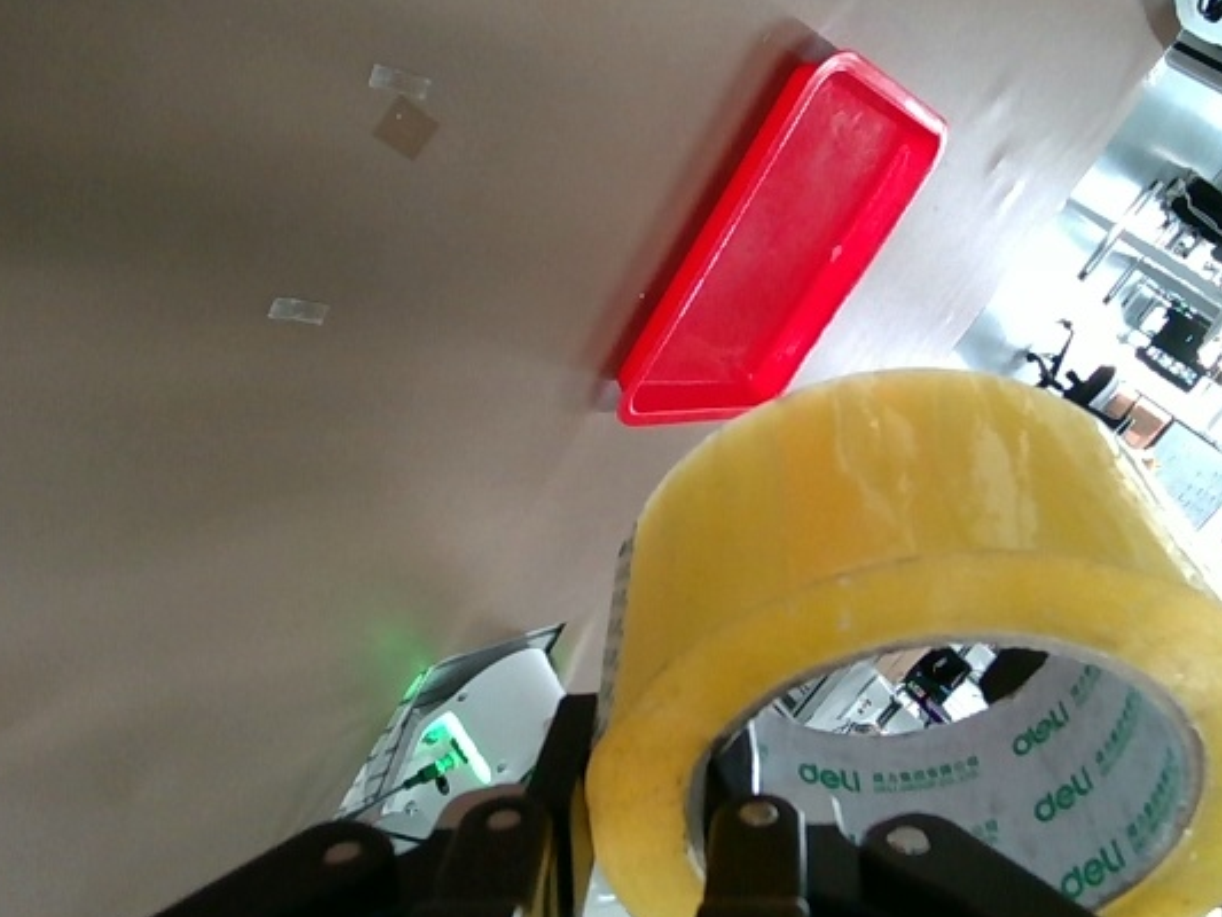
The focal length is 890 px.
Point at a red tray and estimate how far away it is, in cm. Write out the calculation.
Pixel: (844, 152)
Opposite edges: (683, 420), (888, 78)
Size in the image = √((888 − 683)² + (420 − 78)²) = 399 px
True size ≈ 33.9 cm
Distance from the camera = focal length × true size ÷ size in the image = 890 × 33.9 ÷ 399 = 75.6 cm
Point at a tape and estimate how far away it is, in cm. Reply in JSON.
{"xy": [890, 512], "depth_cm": 11.9}
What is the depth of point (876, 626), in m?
0.116
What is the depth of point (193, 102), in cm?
36.1
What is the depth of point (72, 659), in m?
0.507
